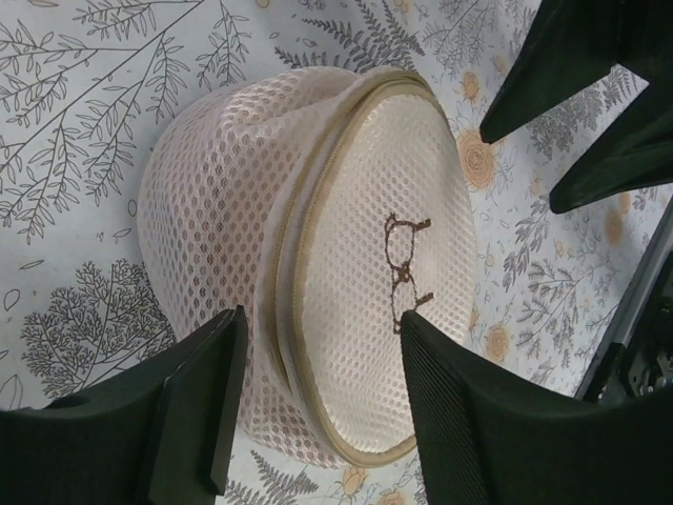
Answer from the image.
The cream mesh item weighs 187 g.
How much distance lies between the bag at [227, 210] and the drawing at [401, 276], point to point? Round it. Tell me briefly.
roughly 9 cm
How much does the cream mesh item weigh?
187 g
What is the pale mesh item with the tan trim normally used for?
Protecting delicate clothes in the wash
Quick one: the surface at [525, 27] nearer the lens than the bag at [227, 210]? Reply YES or NO.
NO
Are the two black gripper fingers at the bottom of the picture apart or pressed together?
The two fingers are apart.
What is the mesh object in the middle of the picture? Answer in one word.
Bag
